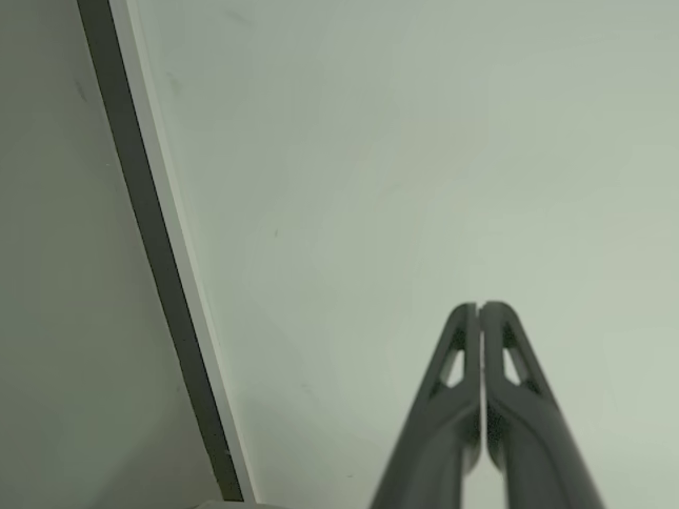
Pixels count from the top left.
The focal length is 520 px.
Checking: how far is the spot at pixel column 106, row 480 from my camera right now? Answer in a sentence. From the viewpoint of this photo, the spot at pixel column 106, row 480 is 764 millimetres away.
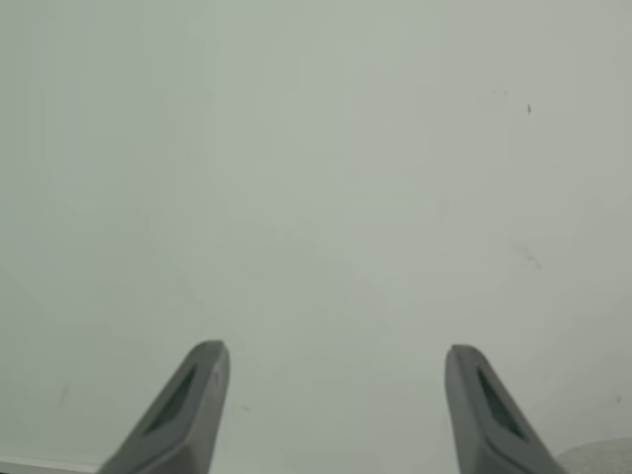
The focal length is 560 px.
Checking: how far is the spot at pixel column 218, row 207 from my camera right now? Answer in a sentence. From the viewpoint of this photo, the spot at pixel column 218, row 207 is 694 millimetres away.
